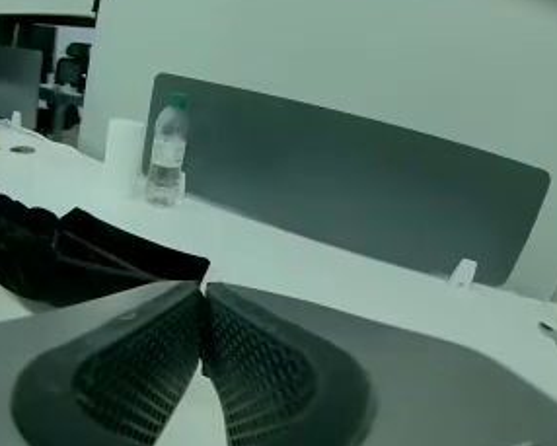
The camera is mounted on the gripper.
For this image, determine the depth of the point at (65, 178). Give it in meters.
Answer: about 0.511 m
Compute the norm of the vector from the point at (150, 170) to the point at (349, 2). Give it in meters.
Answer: about 0.644 m
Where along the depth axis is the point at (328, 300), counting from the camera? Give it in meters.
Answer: about 0.446 m
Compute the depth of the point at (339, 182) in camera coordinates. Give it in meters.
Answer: about 0.544 m
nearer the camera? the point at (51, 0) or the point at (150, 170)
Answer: the point at (150, 170)
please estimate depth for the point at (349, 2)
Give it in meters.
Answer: about 0.627 m
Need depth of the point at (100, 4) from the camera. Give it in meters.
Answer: about 0.711 m
